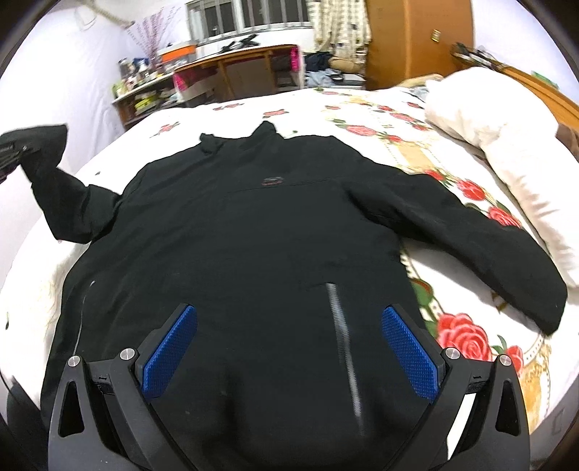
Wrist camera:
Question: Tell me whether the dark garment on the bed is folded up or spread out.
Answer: Spread out

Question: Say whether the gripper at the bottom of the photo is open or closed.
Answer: Open

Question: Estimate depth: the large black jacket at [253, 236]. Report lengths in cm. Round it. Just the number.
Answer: 27

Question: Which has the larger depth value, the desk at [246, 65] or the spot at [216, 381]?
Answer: desk at [246, 65]

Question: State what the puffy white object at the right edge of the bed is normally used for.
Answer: Resting the head on

